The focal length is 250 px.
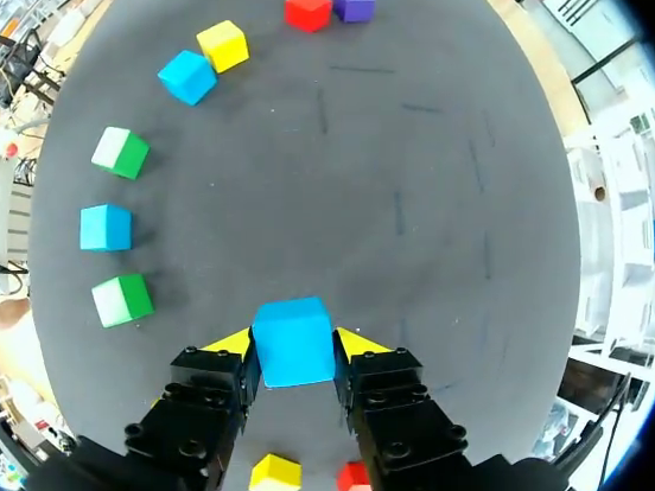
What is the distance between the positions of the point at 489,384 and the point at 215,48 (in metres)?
0.370

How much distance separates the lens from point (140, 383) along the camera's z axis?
5.53 inches

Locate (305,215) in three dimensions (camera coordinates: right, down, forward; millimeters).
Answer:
(-14, -19, 160)

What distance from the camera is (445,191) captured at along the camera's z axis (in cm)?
17.3

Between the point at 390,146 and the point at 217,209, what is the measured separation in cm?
12.9

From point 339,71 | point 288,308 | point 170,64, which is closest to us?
point 288,308

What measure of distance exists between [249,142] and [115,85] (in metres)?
0.178

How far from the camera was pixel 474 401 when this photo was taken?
17.3 centimetres

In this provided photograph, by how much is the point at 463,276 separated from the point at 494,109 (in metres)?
0.173

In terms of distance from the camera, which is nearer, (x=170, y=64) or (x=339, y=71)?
(x=170, y=64)

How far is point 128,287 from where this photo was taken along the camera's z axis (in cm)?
12.5

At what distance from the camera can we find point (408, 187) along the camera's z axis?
0.169m

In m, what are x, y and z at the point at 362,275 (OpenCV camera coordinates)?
(0.023, 0.020, 0.163)

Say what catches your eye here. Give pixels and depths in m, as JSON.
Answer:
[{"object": "blue cube", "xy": [293, 340], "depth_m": 0.091}]

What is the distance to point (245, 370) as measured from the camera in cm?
7.4

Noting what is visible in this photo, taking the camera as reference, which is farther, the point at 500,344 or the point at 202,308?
the point at 500,344

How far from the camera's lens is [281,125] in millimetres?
160

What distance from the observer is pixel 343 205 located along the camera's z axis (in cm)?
16.3
